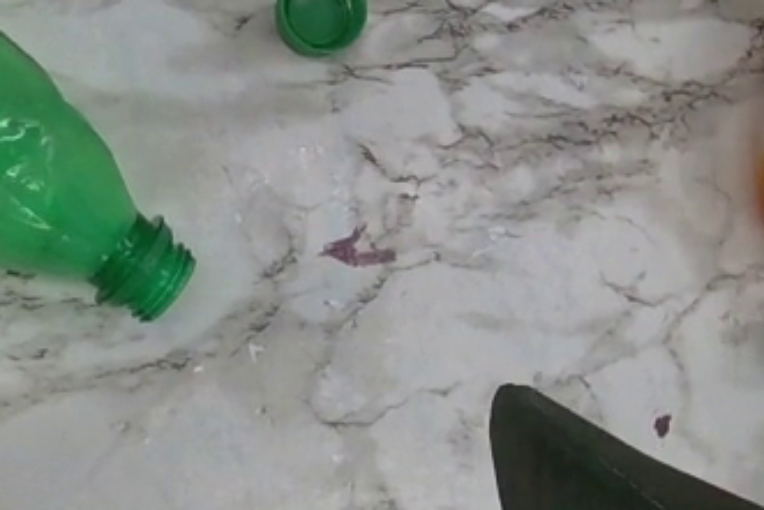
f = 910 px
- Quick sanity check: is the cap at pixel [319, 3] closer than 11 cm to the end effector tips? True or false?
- false
